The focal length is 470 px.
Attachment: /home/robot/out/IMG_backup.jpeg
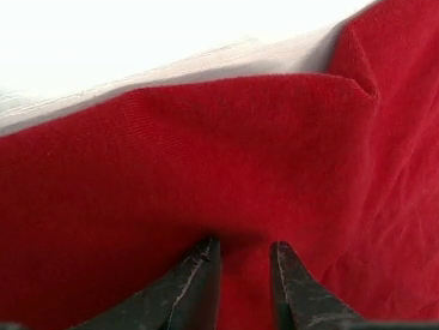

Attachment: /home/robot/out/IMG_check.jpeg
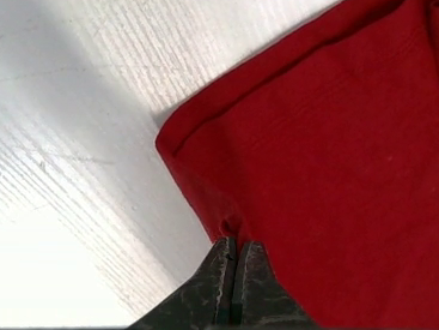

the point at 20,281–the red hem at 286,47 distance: 14.9 centimeters
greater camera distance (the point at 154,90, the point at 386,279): the point at 386,279
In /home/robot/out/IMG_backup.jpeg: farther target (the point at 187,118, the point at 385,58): the point at 385,58
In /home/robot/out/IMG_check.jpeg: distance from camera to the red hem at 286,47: 19.8 centimeters
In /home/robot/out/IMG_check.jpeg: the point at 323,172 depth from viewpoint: 23.1 centimeters
